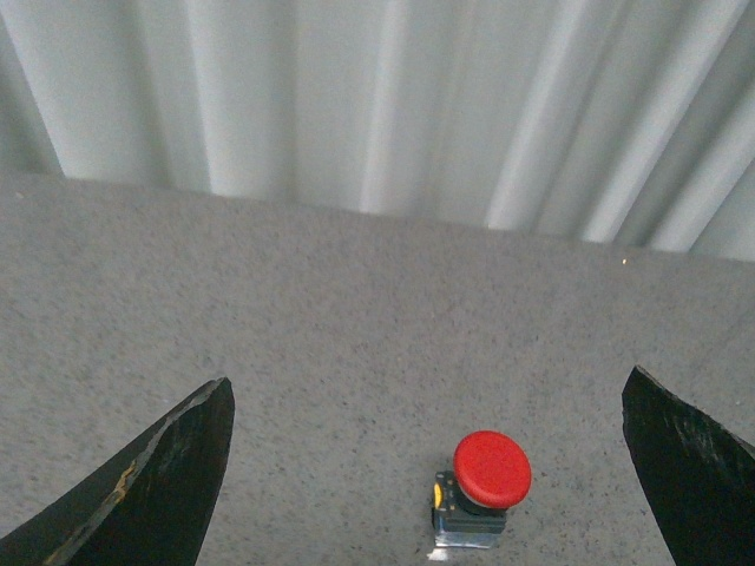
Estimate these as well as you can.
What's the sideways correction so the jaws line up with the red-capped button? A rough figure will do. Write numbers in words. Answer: right: five centimetres
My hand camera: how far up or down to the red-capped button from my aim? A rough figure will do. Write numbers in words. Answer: down: twelve centimetres
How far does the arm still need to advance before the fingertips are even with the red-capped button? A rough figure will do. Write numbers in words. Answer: eight centimetres
